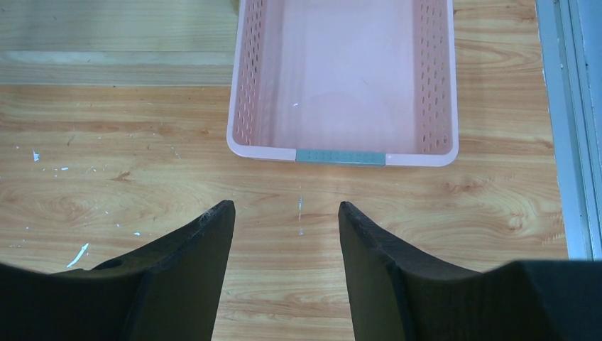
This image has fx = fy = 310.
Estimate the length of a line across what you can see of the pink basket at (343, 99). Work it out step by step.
Real size ~ 20.7 cm
Edge pixels: (233, 83), (455, 83)
Size in the image = 455 - 233 = 222 px
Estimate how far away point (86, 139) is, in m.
0.373
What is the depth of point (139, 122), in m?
0.374
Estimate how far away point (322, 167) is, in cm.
35.5
